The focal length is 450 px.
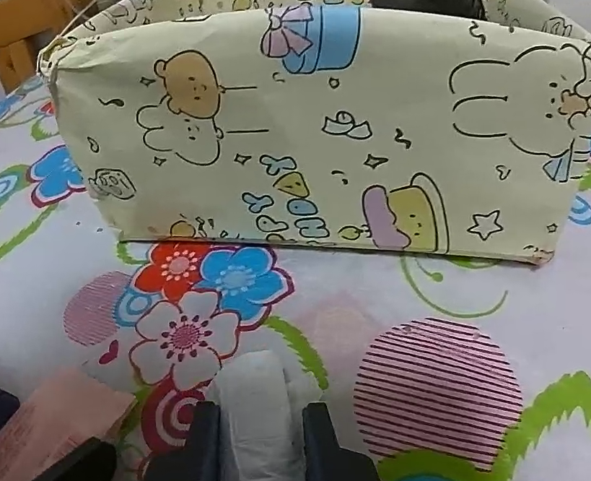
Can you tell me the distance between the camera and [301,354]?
14.9 centimetres

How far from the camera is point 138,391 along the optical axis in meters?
0.141

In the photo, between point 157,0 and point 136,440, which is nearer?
point 136,440

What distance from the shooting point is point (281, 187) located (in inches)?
6.31

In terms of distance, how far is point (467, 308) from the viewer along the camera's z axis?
0.159 metres

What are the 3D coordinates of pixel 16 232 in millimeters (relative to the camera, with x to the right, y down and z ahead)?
(-159, -9, 219)

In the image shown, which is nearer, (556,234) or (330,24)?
(330,24)

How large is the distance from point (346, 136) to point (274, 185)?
3.3cm

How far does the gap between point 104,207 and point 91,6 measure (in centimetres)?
57.8

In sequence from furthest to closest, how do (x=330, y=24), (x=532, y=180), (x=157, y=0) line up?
(x=157, y=0), (x=532, y=180), (x=330, y=24)

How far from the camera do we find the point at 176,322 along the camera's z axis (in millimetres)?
163

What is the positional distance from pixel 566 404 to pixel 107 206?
19.8 cm

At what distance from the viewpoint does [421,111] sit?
0.130 m

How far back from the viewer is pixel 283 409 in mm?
110

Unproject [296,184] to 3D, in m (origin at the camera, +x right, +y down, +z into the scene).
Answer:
(0.000, -0.020, 0.158)

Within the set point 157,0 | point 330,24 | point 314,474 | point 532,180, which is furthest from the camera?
point 157,0

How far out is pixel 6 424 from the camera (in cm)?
12.7

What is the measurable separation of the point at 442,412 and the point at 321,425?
50 millimetres

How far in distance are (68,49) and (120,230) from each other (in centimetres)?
9.1

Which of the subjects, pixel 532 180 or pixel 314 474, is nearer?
pixel 314 474

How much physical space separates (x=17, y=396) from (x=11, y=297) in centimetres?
6.0

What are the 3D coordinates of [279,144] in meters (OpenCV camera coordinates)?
(-0.005, -0.032, 0.147)

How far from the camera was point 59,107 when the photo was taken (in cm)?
14.2
